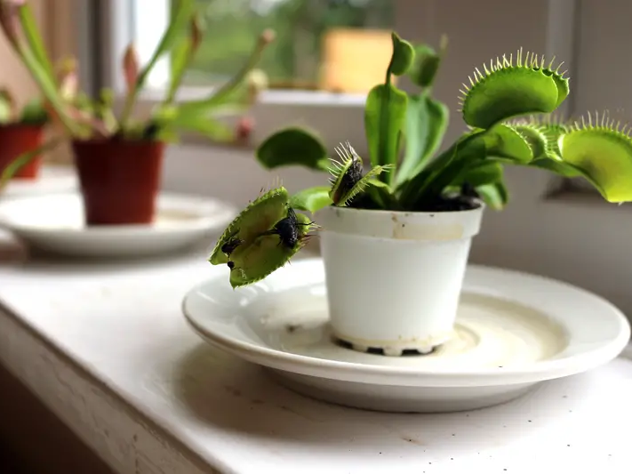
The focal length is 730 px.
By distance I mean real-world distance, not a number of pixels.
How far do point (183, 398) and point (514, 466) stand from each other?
0.16m

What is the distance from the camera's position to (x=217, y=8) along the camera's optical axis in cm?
110

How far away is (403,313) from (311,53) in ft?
2.30

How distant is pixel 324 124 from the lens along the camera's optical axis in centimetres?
77

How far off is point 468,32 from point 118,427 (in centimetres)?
38

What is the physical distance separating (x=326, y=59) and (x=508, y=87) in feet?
2.31

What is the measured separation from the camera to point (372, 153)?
39 cm

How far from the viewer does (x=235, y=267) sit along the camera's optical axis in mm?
298

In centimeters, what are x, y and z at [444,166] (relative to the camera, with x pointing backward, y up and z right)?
(-37, 4, 6)

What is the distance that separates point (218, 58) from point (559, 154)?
84 cm

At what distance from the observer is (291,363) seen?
314 millimetres

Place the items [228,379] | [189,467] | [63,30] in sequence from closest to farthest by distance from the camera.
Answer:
[189,467] → [228,379] → [63,30]

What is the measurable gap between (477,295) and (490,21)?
21 cm

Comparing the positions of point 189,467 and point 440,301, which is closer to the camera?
point 189,467

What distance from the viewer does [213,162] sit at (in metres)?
0.93

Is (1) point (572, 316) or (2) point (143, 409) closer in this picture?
(2) point (143, 409)

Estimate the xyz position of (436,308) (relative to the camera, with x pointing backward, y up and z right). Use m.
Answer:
(-0.38, -0.04, 0.06)

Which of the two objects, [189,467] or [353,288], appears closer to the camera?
[189,467]

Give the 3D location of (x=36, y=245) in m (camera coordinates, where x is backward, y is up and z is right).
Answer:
(-0.67, -0.01, -0.25)

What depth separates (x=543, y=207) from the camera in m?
0.52

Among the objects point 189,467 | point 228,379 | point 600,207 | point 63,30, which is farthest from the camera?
point 63,30

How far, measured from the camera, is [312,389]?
35cm

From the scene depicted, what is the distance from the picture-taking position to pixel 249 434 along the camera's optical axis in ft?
1.04
